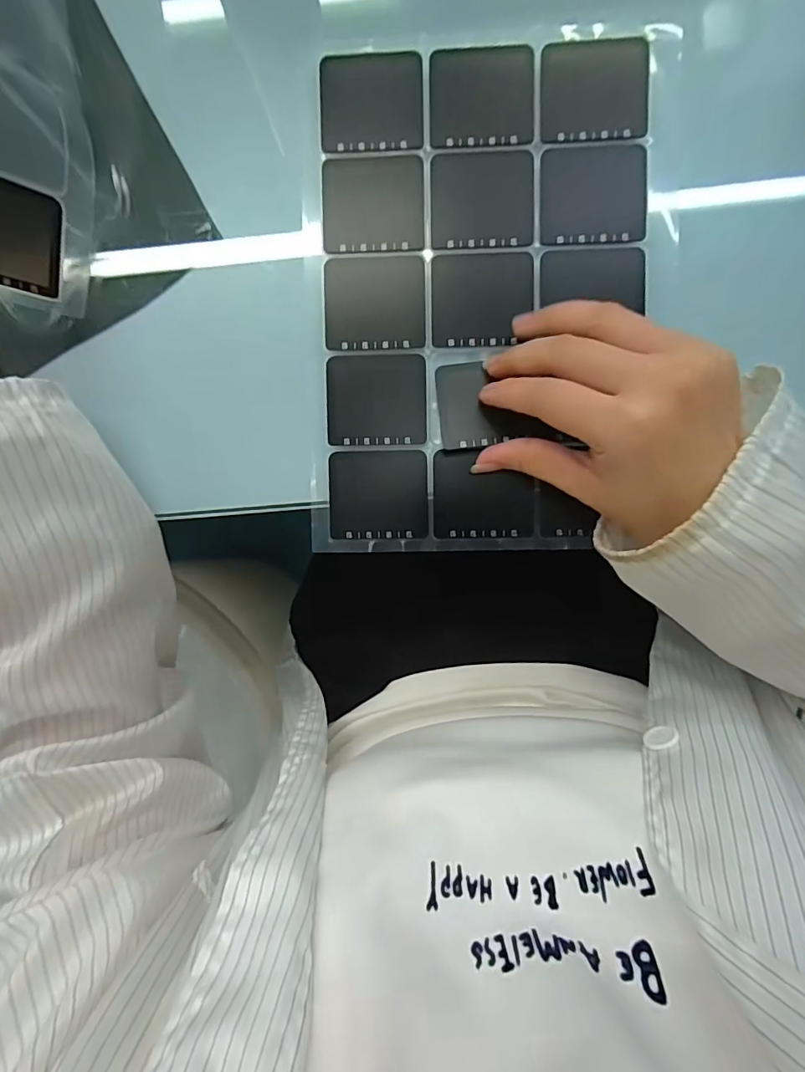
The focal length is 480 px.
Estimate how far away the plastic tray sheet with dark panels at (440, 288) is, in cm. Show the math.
Endpoints: (486, 46), (483, 547)
Real size: about 27.4 cm
Size in pixels = sqrt((486 - 483)^2 + (547 - 46)^2) = 501 px
Depth = focal length * real size / size in pixels = 480 * 27.4 / 501 = 26.3 cm
